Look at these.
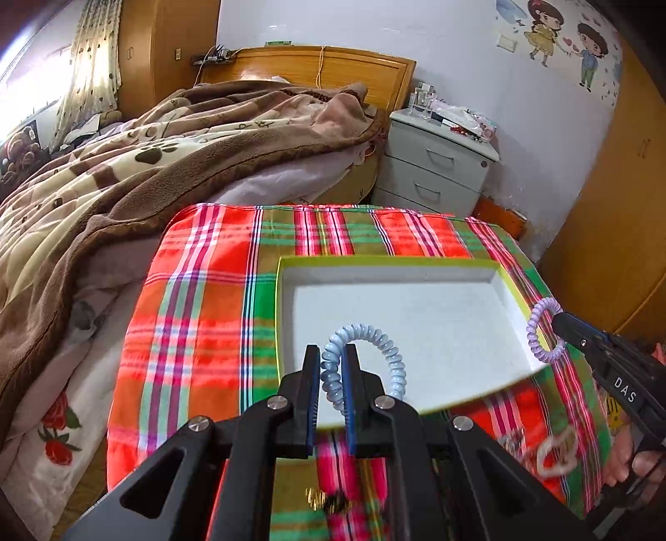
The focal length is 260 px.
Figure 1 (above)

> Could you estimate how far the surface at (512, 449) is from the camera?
About 15.5 cm.
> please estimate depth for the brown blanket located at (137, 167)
47.4 cm, roughly.
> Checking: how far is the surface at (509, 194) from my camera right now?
Estimated at 91.2 cm.
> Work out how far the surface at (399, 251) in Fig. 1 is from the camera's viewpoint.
31.1 cm, roughly.
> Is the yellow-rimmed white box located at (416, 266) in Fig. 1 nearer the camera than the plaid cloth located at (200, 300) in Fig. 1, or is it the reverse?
It's the plaid cloth.
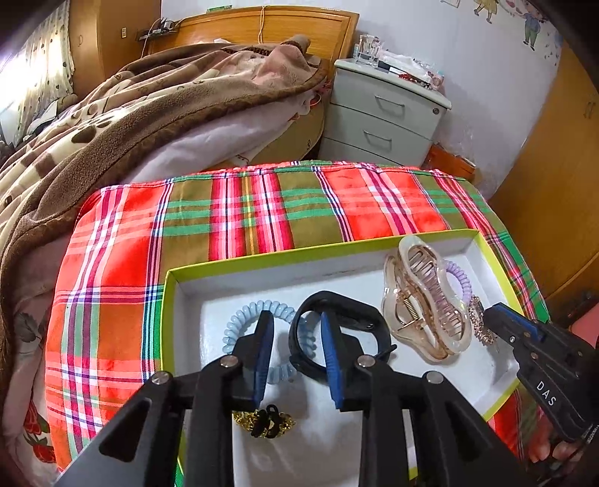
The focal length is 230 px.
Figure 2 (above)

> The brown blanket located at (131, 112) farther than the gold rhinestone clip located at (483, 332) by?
Estimated 11.3 cm.
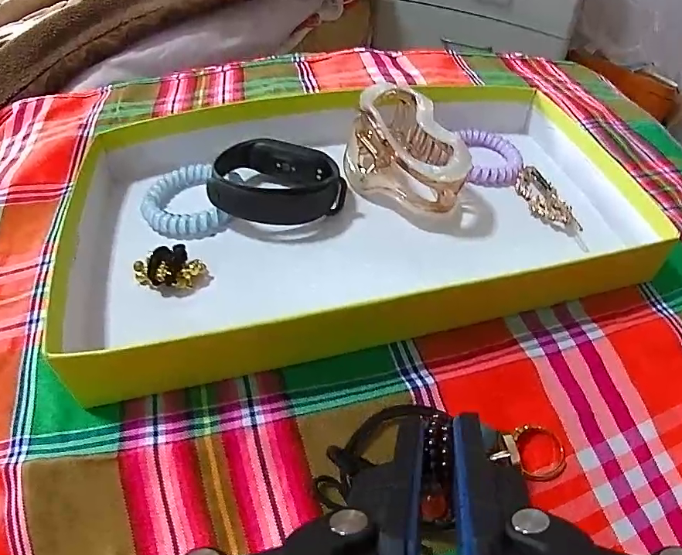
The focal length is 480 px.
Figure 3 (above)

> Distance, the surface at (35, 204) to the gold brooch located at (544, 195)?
I get 30.3 cm.
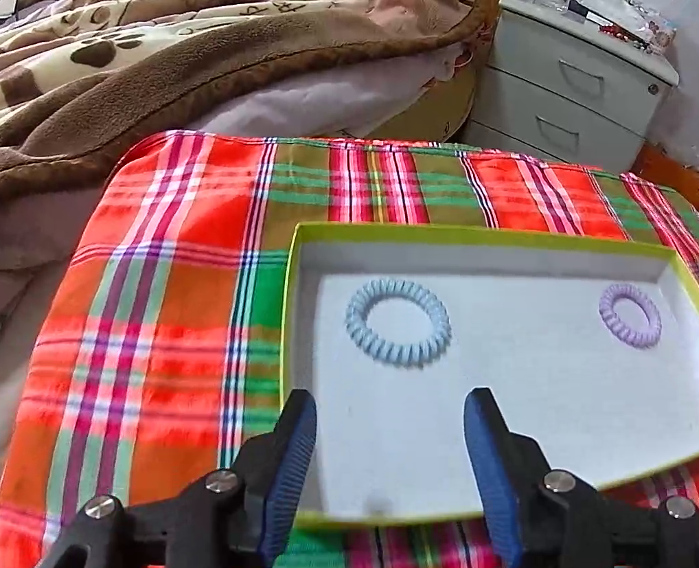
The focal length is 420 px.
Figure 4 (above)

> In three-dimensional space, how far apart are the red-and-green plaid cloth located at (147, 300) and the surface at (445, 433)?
Approximately 17.3 cm.
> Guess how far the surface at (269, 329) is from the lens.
Depth: 21.8 cm.
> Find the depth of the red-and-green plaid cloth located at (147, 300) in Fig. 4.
21.8 cm or so.
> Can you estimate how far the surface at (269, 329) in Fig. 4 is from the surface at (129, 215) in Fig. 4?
roughly 14.0 cm
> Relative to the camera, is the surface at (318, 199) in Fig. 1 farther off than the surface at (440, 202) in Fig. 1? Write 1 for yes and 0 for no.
0
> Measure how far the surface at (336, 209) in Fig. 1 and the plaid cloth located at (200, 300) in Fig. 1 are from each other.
Roughly 22.3 cm.
